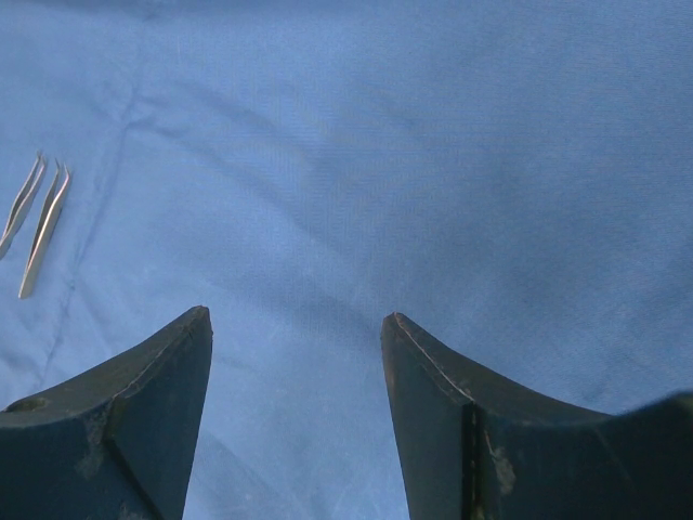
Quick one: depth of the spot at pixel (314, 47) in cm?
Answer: ~24.7cm
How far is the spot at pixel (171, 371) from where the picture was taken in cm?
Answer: ~10.0cm
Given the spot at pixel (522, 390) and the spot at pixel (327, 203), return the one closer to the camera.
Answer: the spot at pixel (522, 390)
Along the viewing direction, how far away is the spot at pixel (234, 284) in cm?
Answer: ~27.7cm
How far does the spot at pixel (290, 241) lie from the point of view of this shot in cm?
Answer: ~26.1cm
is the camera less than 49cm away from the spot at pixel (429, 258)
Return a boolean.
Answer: true
